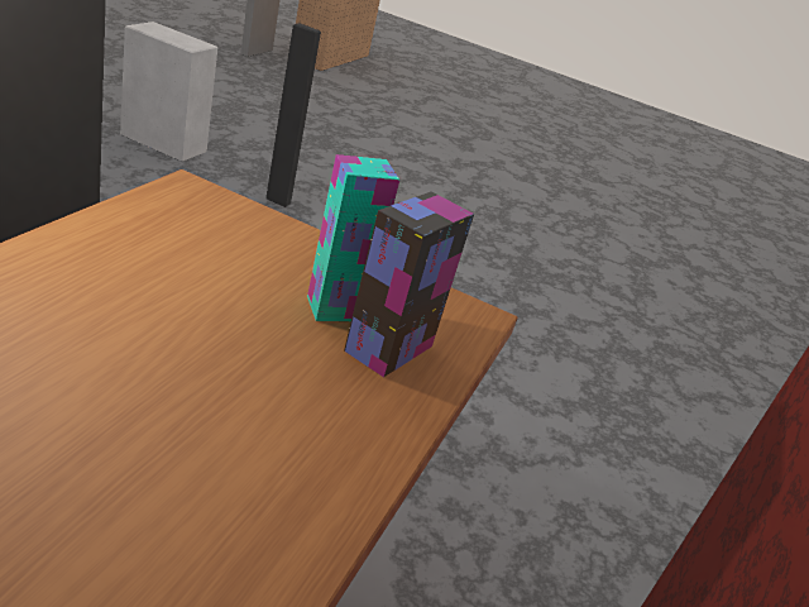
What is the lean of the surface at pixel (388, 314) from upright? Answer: 0°
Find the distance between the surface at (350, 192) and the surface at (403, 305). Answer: 13.2 centimetres
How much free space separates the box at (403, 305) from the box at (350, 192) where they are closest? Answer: 2.3 centimetres
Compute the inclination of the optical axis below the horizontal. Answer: 31°
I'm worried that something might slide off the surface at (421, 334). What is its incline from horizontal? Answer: 90°
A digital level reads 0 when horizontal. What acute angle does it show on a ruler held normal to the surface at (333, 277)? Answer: 0°
